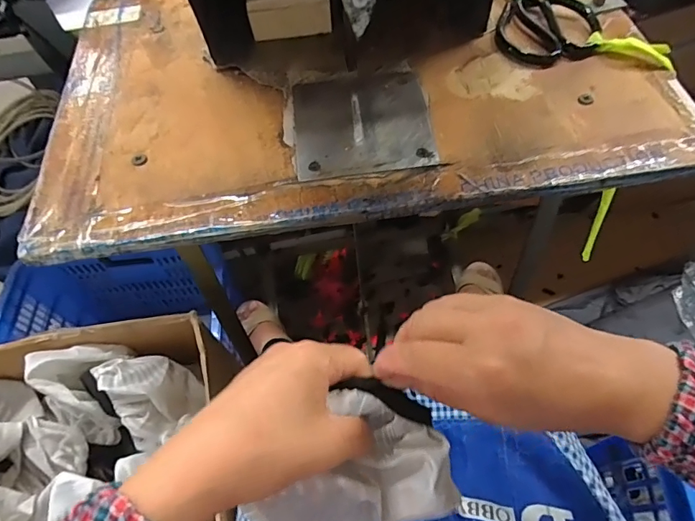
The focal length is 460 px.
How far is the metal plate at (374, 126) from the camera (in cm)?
43.6
